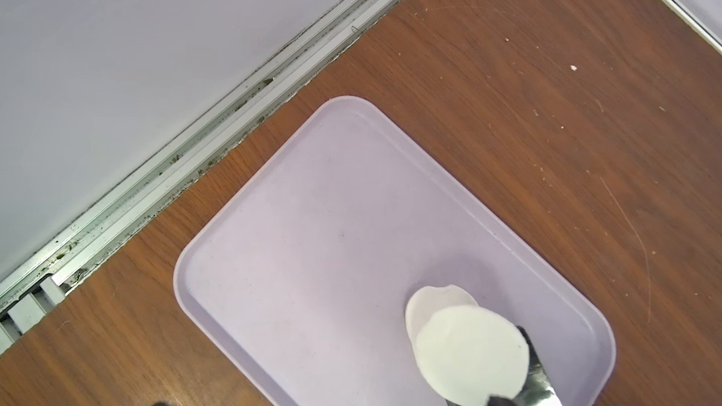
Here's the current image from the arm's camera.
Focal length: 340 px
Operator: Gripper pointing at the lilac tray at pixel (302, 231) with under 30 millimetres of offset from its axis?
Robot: No
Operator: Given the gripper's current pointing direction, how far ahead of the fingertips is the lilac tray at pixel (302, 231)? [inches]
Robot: Around 7.4 inches to go.
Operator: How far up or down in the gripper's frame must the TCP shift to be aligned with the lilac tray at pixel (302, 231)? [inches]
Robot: Move 2.2 inches down.
